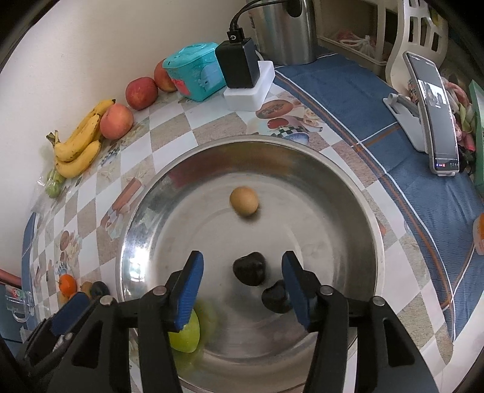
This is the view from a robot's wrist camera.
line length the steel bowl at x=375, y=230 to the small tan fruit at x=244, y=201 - 11.0 cm
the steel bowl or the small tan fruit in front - the steel bowl
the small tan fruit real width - 2.9 cm
